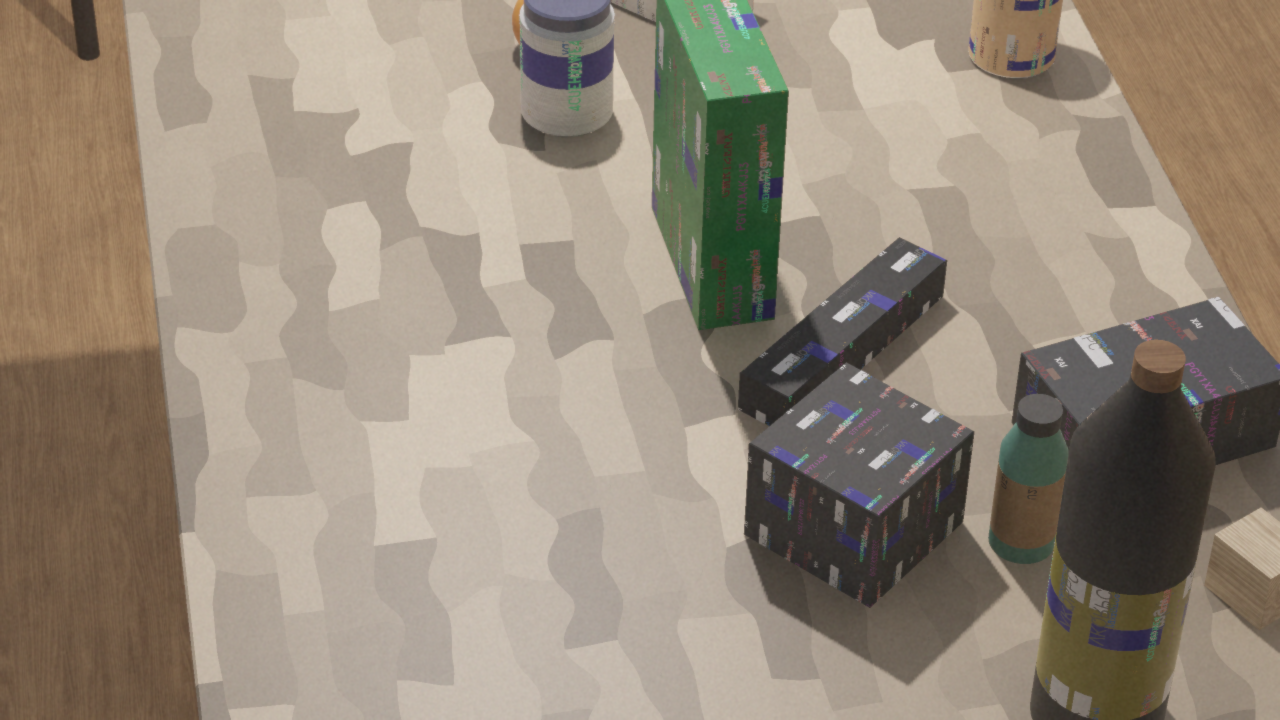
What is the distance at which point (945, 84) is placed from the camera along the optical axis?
2444 mm

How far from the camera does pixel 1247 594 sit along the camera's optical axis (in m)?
1.966

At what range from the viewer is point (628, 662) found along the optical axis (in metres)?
1.938

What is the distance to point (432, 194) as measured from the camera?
2.319 meters

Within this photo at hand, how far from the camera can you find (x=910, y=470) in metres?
1.956

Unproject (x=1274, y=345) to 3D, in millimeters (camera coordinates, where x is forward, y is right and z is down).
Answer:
(3284, 719, -16)

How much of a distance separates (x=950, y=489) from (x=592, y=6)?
54.7cm

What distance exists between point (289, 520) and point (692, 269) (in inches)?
14.58

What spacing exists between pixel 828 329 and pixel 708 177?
14.8 cm

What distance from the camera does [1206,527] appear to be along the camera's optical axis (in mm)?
2045

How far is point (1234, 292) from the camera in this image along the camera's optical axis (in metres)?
3.354

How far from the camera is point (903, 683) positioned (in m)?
1.928

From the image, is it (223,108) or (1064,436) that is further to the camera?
(223,108)

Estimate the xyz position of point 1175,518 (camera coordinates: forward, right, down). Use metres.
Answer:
(1.738, 0.321, 0.095)

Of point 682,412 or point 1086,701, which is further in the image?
point 682,412

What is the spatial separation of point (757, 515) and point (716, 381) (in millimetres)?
173

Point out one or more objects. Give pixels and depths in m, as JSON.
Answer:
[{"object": "bottle", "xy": [1125, 549], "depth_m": 1.753}]

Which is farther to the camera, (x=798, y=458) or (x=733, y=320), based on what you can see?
(x=733, y=320)
